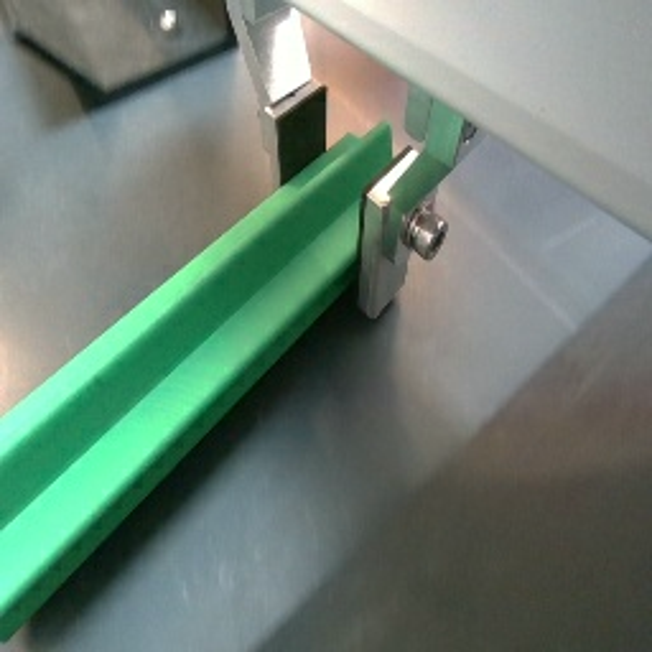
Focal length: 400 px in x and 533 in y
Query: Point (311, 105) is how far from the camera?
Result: roughly 145 mm
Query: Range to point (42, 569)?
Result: roughly 98 mm
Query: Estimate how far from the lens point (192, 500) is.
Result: roughly 115 mm
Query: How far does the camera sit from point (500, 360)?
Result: roughly 136 mm
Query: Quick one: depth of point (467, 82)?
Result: roughly 67 mm
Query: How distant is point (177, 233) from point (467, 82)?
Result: roughly 128 mm
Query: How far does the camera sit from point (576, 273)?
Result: roughly 153 mm
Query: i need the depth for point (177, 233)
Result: roughly 164 mm
